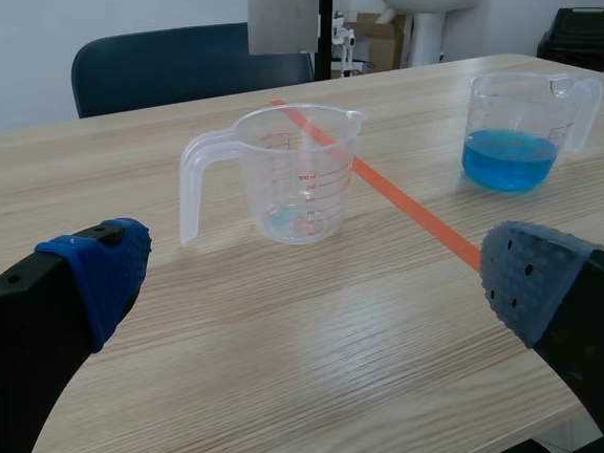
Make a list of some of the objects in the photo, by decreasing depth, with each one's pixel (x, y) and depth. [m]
1. cardboard box: [385, 41]; 1.801 m
2. dark blue chair: [117, 73]; 0.632 m
3. clear plastic measuring cup: [519, 124]; 0.339 m
4. orange tape strip: [465, 250]; 0.309 m
5. clear plastic measuring cup: [296, 160]; 0.269 m

